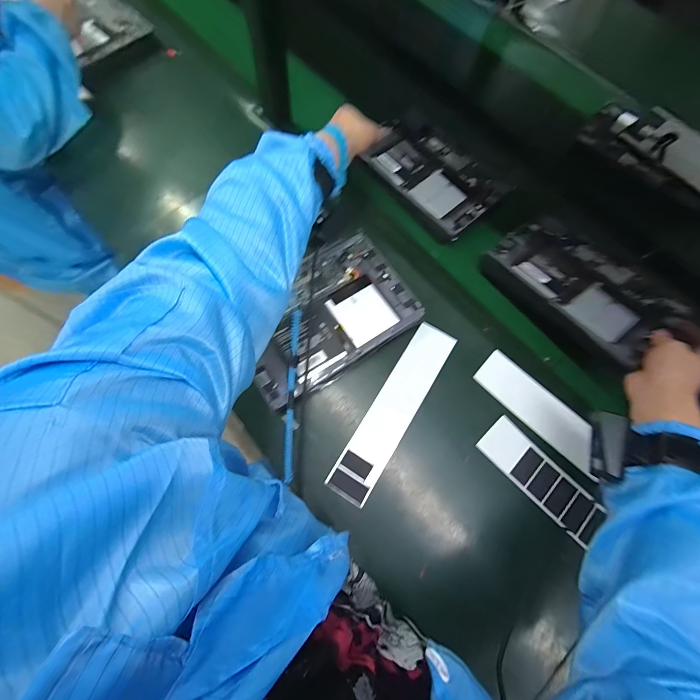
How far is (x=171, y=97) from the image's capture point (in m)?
0.716

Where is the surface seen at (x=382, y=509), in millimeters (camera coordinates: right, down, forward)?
(41, 203, 415)

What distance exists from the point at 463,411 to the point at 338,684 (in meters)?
0.346

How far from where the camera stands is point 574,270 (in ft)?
1.627

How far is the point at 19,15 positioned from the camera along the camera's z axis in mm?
523

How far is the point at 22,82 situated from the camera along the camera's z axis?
0.534 meters

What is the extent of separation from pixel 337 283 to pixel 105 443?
1.246 feet

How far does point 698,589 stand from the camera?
0.254m

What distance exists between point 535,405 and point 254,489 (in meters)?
0.414

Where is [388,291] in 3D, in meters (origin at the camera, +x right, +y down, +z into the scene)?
(0.057, -0.088, 0.487)

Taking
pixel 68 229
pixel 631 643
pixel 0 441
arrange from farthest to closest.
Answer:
pixel 68 229 > pixel 631 643 > pixel 0 441

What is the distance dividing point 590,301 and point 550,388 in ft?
0.443

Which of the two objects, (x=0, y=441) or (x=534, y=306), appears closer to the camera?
(x=0, y=441)

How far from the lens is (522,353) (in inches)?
19.40

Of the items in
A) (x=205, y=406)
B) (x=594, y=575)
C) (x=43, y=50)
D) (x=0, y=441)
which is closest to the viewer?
(x=0, y=441)

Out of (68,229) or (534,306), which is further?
(68,229)

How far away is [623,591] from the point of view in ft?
0.895

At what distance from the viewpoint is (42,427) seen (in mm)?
140

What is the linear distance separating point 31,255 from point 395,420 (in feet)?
3.177

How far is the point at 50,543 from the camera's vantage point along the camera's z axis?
117mm

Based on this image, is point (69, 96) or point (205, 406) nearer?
point (205, 406)

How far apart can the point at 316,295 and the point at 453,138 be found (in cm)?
41.4

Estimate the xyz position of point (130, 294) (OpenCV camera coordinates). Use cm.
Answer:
(-15.3, -3.9, 22.7)
